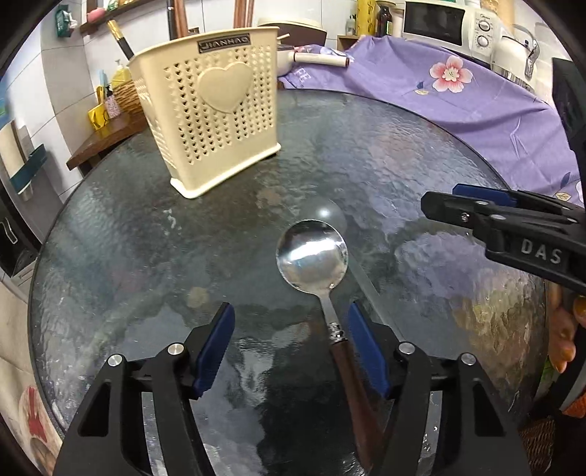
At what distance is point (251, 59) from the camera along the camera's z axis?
154 mm

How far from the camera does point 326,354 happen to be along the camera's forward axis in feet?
0.395

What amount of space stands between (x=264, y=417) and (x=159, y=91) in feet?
0.764

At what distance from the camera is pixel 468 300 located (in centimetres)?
13.2

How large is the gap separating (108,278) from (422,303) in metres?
0.264

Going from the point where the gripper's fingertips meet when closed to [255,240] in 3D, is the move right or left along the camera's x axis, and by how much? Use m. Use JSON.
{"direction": "left", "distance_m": 0.029}

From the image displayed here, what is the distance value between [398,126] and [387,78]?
0.476 m

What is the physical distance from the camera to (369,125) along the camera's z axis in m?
0.326

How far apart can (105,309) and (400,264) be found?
0.245 m

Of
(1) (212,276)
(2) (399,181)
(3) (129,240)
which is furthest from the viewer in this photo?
(2) (399,181)

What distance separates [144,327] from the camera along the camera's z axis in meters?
0.129

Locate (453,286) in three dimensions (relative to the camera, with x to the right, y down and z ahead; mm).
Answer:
(126, 31, 141)

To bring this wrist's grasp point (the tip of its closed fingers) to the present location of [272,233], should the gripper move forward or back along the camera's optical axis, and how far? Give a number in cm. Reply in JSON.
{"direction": "forward", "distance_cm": 4.9}

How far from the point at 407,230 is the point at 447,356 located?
110mm

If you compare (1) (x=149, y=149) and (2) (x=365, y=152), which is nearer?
(2) (x=365, y=152)

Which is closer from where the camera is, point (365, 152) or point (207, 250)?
point (207, 250)

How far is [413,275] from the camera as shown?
150mm

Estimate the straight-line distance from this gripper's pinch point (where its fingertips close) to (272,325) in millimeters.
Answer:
19

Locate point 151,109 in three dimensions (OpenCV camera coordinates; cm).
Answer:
(-12.1, -11.7, 13.6)

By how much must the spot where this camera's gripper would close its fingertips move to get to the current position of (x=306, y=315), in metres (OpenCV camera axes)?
(0.009, 0.009, 0.006)

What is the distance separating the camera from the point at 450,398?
0.050 metres

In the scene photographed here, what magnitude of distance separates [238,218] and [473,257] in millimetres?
219

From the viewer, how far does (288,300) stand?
14.3 centimetres

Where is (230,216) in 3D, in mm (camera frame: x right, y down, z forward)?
(-55, -27, 194)

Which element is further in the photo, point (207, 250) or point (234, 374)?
point (207, 250)

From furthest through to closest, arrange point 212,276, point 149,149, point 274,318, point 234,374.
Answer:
point 149,149, point 212,276, point 274,318, point 234,374

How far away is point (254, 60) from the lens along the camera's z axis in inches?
6.24
